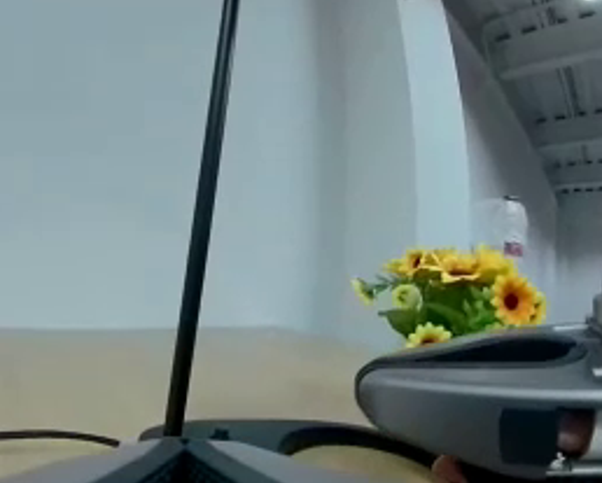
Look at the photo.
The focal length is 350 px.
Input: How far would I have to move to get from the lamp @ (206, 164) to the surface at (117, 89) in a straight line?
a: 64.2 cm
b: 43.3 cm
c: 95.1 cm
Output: a: 64.2 cm
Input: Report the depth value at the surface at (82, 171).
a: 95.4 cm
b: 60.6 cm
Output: b: 60.6 cm
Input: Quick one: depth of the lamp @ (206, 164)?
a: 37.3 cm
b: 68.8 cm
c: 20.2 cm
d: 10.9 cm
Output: c: 20.2 cm
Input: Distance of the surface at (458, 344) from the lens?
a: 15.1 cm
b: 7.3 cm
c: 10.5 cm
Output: a: 15.1 cm
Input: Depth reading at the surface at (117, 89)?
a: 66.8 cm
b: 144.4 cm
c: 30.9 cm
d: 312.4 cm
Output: a: 66.8 cm
